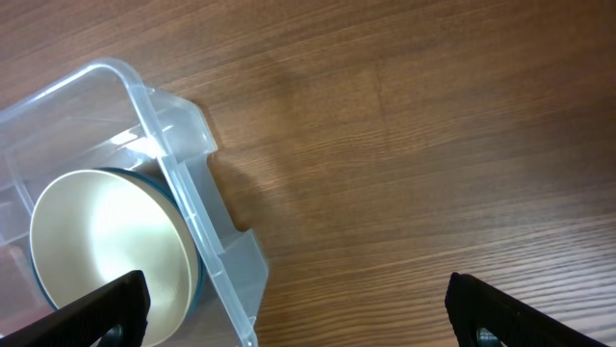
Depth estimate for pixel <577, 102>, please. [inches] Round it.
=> 12 inches
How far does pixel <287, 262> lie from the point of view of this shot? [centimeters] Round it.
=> 38 centimeters
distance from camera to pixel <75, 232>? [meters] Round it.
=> 0.36 meters
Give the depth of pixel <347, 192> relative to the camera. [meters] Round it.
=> 0.36 meters
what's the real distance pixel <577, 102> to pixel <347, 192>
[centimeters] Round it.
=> 25 centimeters
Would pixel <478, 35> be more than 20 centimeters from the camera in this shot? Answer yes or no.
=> yes
